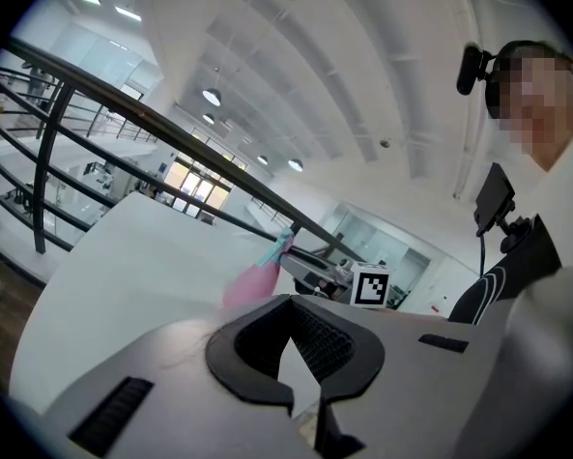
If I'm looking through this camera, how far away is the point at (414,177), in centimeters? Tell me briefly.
The estimated depth of the point at (414,177) from the camera is 317.5 cm.
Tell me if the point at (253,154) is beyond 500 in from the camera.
No.
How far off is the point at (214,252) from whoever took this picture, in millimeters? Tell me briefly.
Looking through the camera, the point at (214,252) is about 457 mm away.
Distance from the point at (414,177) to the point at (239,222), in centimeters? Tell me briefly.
The estimated distance from the point at (414,177) to the point at (239,222) is 473.5 cm.
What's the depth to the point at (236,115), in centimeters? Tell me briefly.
From the viewpoint of this photo, the point at (236,115) is 539.7 cm away.
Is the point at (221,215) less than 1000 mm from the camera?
Yes.
